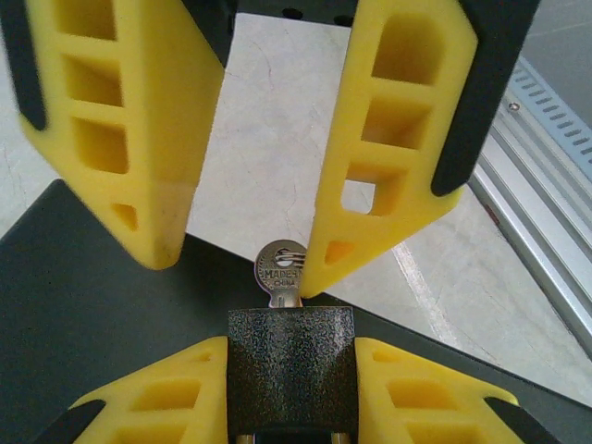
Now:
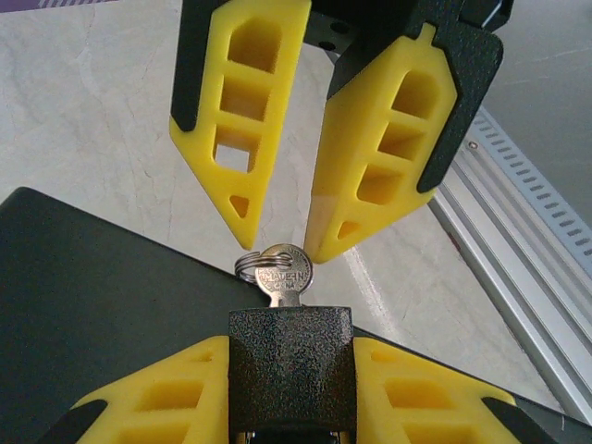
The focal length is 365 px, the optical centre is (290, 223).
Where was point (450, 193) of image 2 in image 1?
[488, 164]
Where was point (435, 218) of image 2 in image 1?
[470, 191]
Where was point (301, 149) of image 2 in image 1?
[323, 124]
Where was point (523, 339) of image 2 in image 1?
[570, 319]
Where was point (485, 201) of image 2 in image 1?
[527, 169]
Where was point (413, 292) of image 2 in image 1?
[447, 273]
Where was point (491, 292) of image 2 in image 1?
[534, 270]
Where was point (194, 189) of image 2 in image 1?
[215, 174]
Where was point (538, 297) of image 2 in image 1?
[589, 273]
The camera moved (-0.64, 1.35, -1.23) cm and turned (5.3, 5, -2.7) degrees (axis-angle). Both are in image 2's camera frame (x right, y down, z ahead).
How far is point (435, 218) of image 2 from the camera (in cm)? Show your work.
Match in image 1: (470, 191)
Lens distortion: small
Without the rotation = (470, 191) rotated by (-5.3, -5, 2.7) degrees = (432, 233)
Shift in y = 233 - 218 = 15 px
Pixels from centre = 233 - 223 = 10 px
Depth = (focal length * move down - pixels from centre * move ahead) / shift = (365 * 1.35 - 10 * (-1.23)) / 15 = (492.75 - (-12.3)) / 15 = 505.05 / 15 = 33.7 cm
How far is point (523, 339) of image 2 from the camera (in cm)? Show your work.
Match in image 1: (570, 319)
Lens distortion: small
Without the rotation = (570, 319) rotated by (-5.3, -5, 2.7) degrees = (524, 361)
Shift in y = 361 - 339 = 22 px
Pixels from centre = 361 - 223 = 138 px
Depth = (focal length * move down - pixels from centre * move ahead) / shift = (365 * 1.35 - 138 * (-1.23)) / 22 = (492.75 - (-169.74)) / 22 = 662.49 / 22 = 30.1 cm
